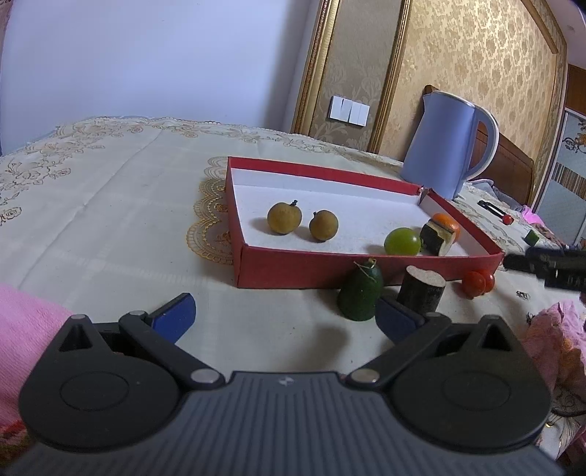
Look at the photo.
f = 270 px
Along the viewing direction, how far away is the spot at (520, 238) (centimeters)? No need to be exact. Just the number.

44

What's the z-distance of the spot at (237, 251) from the camera (centimeters)? No need to be exact. Just the number.

17

Give the range difference of the spot at (233, 241) relative to the spot at (160, 290). Use centimeters. No need to be exact. Just the number.

3

Checking: how far is the spot at (61, 246) from my camera right now (centimeters)? No need to be exact. Just the number.

16

